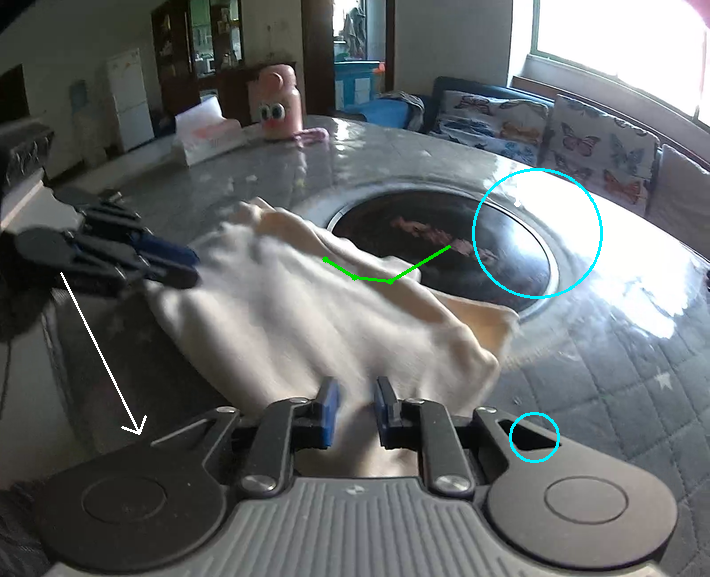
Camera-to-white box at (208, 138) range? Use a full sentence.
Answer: The camera depth at the white box at (208, 138) is 0.50 meters.
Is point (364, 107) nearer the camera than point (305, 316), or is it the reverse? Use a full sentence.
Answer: Of point (364, 107) and point (305, 316), the shallower in depth is point (305, 316).
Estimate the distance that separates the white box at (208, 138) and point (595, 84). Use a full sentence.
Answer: The Euclidean distance from the white box at (208, 138) to point (595, 84) measures 2.51 meters.
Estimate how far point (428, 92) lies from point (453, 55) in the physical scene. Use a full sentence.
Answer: The real-world distance between point (453, 55) and point (428, 92) is approximately 0.32 meters.
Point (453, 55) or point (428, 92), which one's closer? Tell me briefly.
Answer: Depth-wise, of point (428, 92) and point (453, 55), the nearer is point (453, 55).
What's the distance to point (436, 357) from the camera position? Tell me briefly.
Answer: From the lens, point (436, 357) is about 0.19 meters away.
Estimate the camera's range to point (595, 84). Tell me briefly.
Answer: Measured from the camera, point (595, 84) is 1.44 meters away.
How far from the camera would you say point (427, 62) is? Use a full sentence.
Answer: In this image, the depth of point (427, 62) is roughly 1.65 meters.
